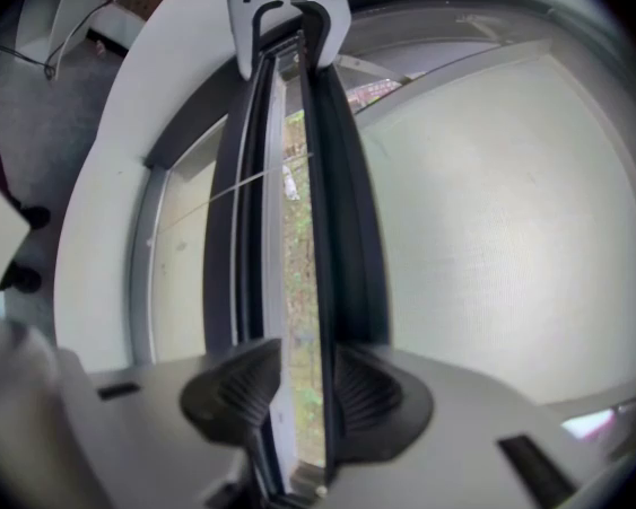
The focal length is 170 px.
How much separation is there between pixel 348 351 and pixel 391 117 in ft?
1.950

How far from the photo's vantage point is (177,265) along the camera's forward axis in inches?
21.32

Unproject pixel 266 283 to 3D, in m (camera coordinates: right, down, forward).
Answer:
(-0.051, 0.029, 0.160)

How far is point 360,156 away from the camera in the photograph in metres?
0.122

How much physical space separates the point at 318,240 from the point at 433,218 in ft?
1.113

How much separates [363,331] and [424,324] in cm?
31.1

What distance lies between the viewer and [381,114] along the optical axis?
41.8cm

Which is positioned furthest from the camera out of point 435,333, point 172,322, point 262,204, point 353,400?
point 172,322

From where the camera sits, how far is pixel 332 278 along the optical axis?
0.118 m

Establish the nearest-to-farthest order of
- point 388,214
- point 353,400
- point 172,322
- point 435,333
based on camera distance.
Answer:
point 353,400 < point 435,333 < point 388,214 < point 172,322

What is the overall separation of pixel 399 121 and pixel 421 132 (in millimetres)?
85

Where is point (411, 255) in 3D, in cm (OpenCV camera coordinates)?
(21.3, 0.2, 36.5)

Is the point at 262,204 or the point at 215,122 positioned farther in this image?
the point at 215,122

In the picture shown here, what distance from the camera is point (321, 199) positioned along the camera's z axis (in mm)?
127

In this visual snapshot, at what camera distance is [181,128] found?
0.402m

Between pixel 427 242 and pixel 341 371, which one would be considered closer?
pixel 341 371

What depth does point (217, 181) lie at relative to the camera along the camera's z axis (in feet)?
0.654

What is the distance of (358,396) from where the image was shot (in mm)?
78

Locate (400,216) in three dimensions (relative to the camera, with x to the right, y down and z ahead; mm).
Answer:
(200, -92, 390)

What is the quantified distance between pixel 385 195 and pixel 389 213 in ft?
0.164

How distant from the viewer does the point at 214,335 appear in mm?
154

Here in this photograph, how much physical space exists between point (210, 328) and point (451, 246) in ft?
1.427

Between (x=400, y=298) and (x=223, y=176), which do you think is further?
(x=400, y=298)
